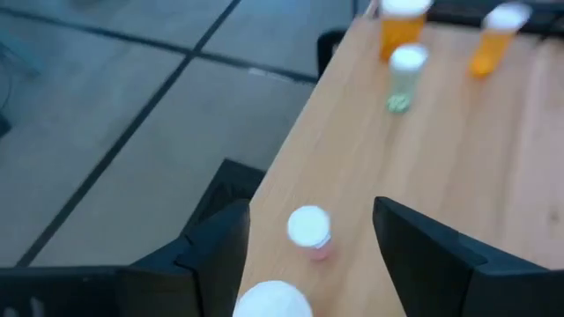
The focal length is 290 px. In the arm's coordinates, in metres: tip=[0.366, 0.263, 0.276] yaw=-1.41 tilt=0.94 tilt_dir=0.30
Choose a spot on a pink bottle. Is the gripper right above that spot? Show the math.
Pink bottle: at (308, 231)
Going straight down, the gripper lands at: (331, 278)
Error right in the image: about -0.009 m
Error up in the image: about 0.017 m
Image right, in the arm's axes = (cos(yaw), sin(yaw)) = (cos(-1.41), sin(-1.41)) = (0.160, -0.987)
Image up, in the arm's axes = (-sin(yaw), cos(yaw)) = (0.987, 0.160)
Move = error right * image right + error up * image up = -0.009 * (0.160, -0.987) + 0.017 * (0.987, 0.160) = (0.015, 0.012) m
Goal = tip + move = (0.366, 0.263) + (0.015, 0.012) = (0.381, 0.275) m
Distance to move = sqrt(0.015^2 + 0.012^2) = 0.019 m
Lined up (within 0.02 m)? 0.019 < 0.02, so yes
